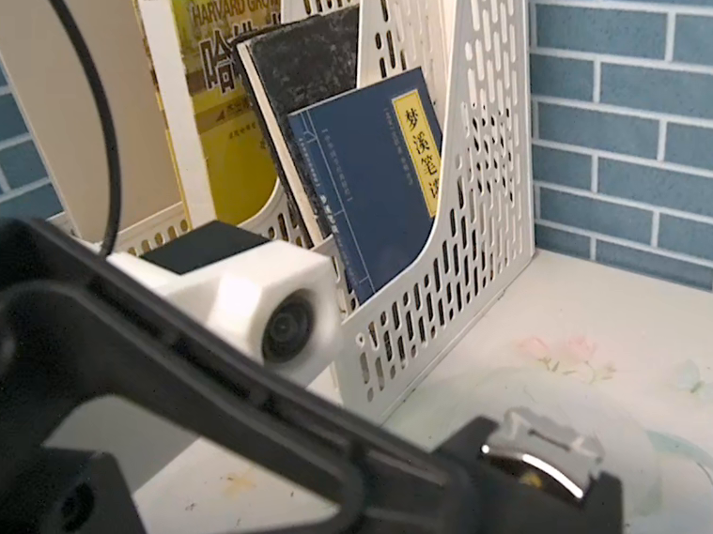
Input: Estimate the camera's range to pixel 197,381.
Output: Roughly 3.9 inches
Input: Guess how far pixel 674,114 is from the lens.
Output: Roughly 19.2 inches
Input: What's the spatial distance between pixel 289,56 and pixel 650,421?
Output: Roughly 14.1 inches
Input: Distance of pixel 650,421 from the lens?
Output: Roughly 15.8 inches
